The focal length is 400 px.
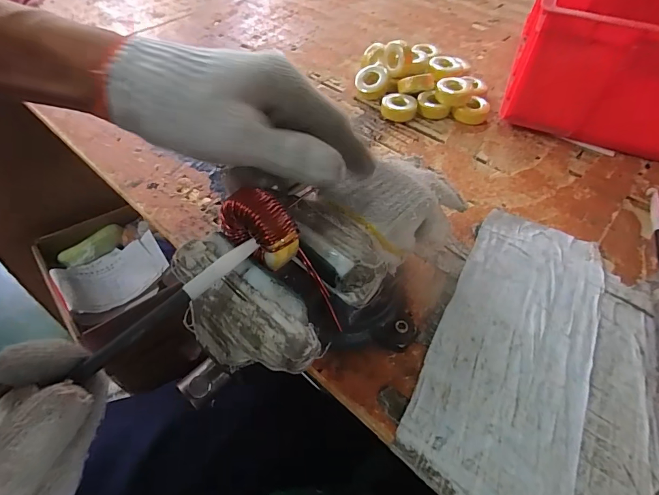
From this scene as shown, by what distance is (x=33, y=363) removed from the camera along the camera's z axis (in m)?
0.179

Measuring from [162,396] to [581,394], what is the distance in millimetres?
421

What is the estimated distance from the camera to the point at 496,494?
279 mm

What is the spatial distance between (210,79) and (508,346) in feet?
1.016

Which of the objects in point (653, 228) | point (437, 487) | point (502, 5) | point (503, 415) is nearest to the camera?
point (437, 487)

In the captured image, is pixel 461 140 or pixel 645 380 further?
pixel 461 140

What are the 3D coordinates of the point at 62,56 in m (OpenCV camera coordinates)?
(-0.146, -0.104, 0.212)

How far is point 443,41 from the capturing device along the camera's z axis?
2.389ft

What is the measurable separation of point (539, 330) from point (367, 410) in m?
0.169

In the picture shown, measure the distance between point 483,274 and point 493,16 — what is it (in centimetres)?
66.9

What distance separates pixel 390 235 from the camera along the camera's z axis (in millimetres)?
283

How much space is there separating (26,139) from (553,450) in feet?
3.810

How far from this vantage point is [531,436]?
0.303 m

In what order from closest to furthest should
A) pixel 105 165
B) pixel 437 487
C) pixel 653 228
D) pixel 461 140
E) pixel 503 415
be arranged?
pixel 437 487 → pixel 503 415 → pixel 653 228 → pixel 105 165 → pixel 461 140

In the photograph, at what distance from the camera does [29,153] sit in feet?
3.087

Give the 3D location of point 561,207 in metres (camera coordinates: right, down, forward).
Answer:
(0.261, -0.045, 0.464)

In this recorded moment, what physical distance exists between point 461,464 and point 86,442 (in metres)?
0.239

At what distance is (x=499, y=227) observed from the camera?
17.12 inches

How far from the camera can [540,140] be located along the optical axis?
0.543 meters

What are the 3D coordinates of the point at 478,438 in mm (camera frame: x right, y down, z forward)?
(108, 139, 302)

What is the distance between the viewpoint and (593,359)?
34.5 centimetres

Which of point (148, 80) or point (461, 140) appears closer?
point (148, 80)
